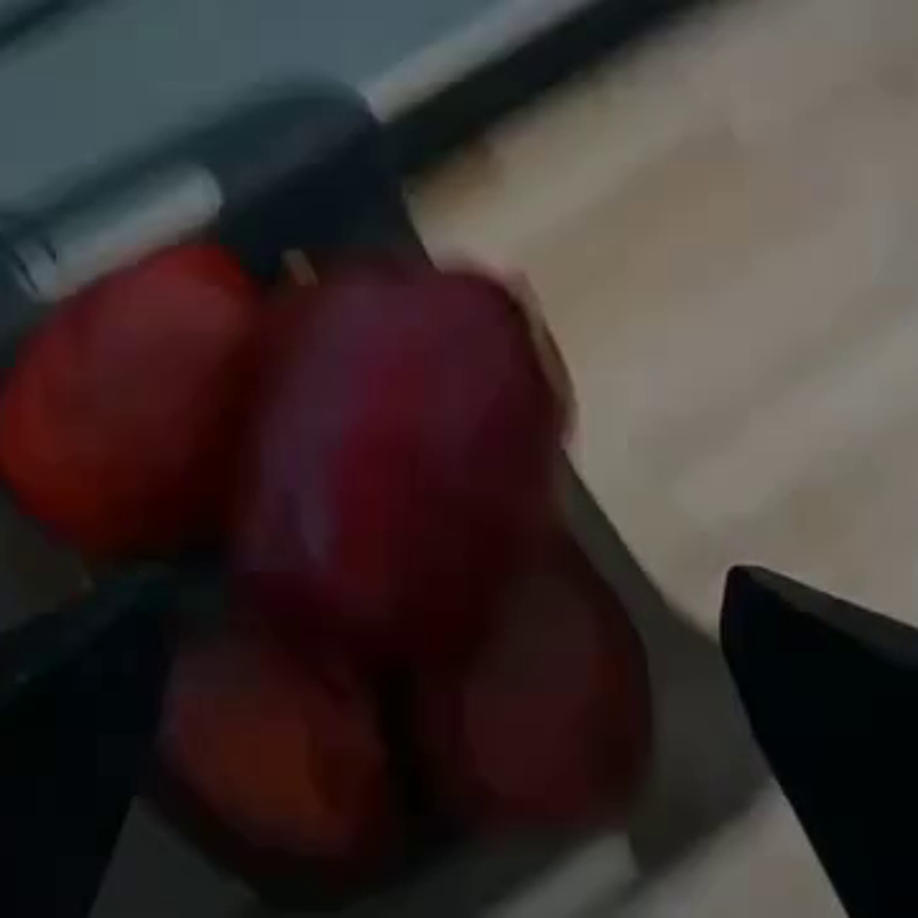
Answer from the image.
* **end effector to the fruit at <113, 424> axial:** 0.09 m
